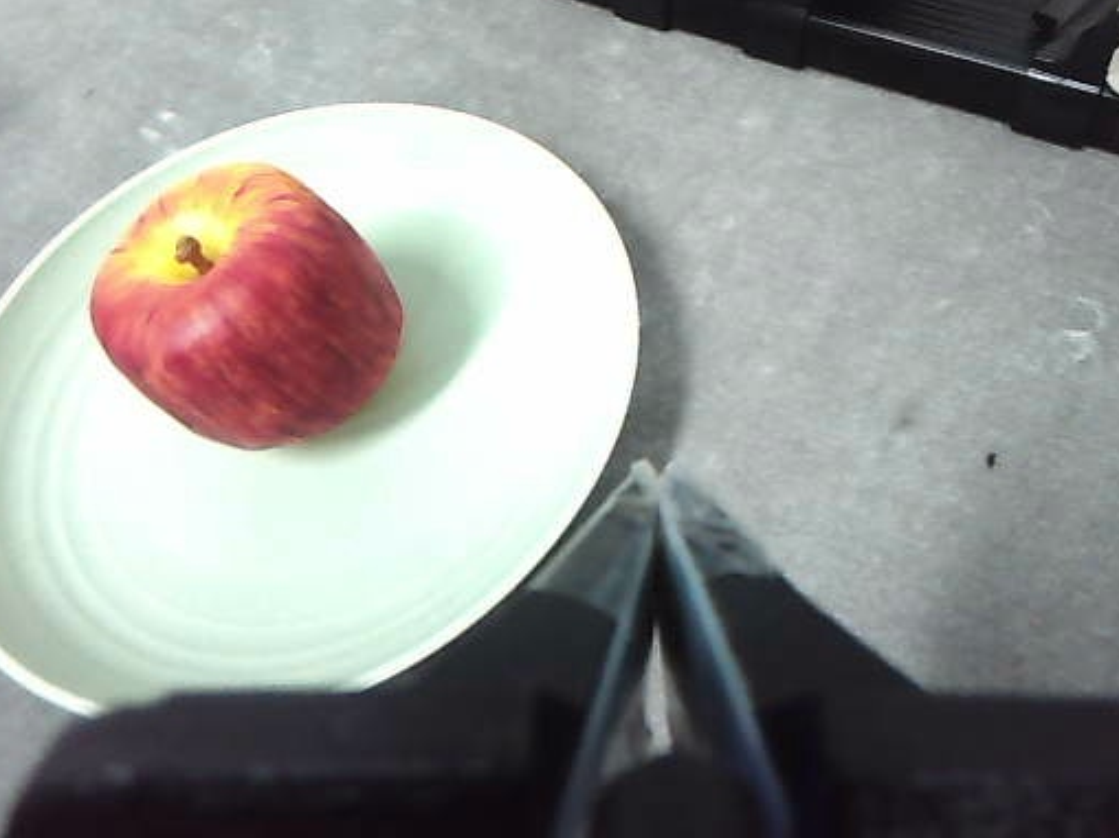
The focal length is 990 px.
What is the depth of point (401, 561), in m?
0.260
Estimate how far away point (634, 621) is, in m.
0.105
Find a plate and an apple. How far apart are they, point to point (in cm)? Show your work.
Plate: at (130, 561), depth ~ 26.6 cm
Apple: at (242, 304), depth ~ 23.3 cm
Difference across the image ~ 8.2 cm
Depth difference = 26.6 - 23.3 = 3.3 cm
Distance = sqrt(difference across the image**2 + depth difference**2) = sqrt(8.2**2 + 3.3**2) = 8.8 cm
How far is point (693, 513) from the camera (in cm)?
11.6
